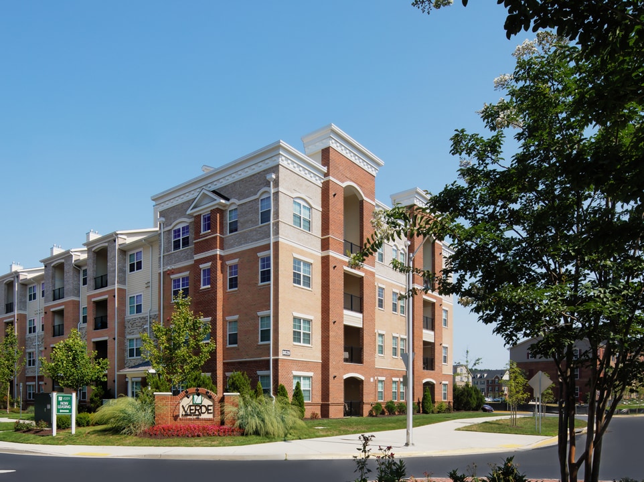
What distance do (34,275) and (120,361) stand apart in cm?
1798

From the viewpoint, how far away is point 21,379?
172ft

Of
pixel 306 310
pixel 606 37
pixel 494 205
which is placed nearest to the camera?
pixel 606 37

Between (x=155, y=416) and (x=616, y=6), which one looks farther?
(x=155, y=416)

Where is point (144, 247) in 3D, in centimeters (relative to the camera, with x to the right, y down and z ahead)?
(-1217, 44, 4084)

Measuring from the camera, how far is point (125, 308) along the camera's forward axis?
41719 millimetres

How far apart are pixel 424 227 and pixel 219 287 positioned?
85.2ft

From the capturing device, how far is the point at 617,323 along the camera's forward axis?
7.53 metres

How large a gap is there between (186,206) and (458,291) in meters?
30.3

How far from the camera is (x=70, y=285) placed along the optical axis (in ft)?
154

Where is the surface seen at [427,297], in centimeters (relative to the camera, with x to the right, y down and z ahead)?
(873, 468, 4938)

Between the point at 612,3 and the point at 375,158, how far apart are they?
113ft

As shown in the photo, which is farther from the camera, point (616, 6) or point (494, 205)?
point (494, 205)

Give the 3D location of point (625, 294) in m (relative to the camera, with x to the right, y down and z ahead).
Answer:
(3.87, 0.68, 7.61)

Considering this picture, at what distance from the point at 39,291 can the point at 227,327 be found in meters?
27.5

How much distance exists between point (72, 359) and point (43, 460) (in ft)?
54.4

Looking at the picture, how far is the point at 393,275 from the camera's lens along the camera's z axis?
44156mm

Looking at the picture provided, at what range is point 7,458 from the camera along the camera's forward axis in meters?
18.2

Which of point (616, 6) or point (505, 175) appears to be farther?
point (505, 175)

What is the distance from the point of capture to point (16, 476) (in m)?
14.0

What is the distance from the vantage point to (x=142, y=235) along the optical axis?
140ft

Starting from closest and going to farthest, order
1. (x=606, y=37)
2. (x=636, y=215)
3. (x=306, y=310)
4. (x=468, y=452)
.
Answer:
(x=606, y=37)
(x=636, y=215)
(x=468, y=452)
(x=306, y=310)

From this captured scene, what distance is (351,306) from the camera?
37.8 metres
